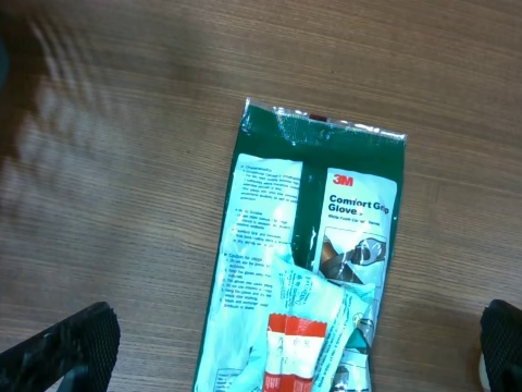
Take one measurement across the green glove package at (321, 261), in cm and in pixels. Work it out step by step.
True span: about 12.5 cm
Edge pixels: (219, 244), (385, 273)
Span in the image = sqrt((385 - 219)^2 + (273 - 244)^2) = 169 px
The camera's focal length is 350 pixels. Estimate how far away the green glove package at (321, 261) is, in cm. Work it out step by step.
Distance from the camera = focal length * true span / span in the image = 350 * 12.5 / 169 = 25.9 cm
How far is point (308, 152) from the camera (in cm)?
28.0
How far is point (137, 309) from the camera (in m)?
0.25
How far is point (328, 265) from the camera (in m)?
0.26
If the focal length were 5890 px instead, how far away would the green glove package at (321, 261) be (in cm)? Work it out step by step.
Distance from the camera = focal length * true span / span in the image = 5890 * 12.5 / 169 = 435.7 cm
